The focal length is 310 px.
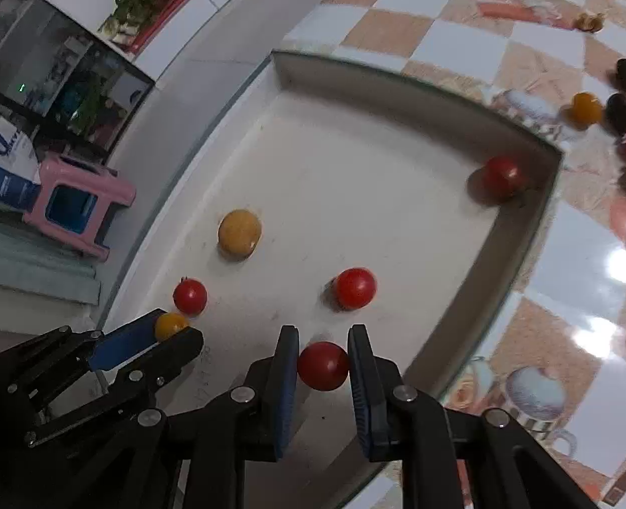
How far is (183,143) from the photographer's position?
1.147 metres

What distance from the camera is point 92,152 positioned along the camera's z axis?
1.239 metres

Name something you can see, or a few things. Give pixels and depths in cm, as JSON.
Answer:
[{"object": "glossy round red cherry tomato", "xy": [323, 366], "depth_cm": 11.3}]

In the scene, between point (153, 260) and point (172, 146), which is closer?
point (153, 260)

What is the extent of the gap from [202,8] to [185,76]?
45.3cm

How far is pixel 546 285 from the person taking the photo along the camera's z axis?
131mm

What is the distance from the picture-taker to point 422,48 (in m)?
0.192

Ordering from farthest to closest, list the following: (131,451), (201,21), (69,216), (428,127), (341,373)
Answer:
(201,21), (69,216), (428,127), (341,373), (131,451)

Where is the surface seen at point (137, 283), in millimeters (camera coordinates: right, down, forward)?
(-141, 23, 218)

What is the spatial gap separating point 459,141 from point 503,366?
0.131m

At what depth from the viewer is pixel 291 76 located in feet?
0.719

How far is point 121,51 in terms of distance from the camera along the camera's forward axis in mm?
1076

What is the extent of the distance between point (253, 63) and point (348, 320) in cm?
129.2

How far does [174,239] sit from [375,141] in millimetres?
167

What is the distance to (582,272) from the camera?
0.401 feet

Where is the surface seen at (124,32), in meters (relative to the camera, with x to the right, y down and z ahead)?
(-1.017, -1.184, 1.094)

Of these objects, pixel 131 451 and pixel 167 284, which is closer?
pixel 131 451

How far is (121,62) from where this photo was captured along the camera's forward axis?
1.106m
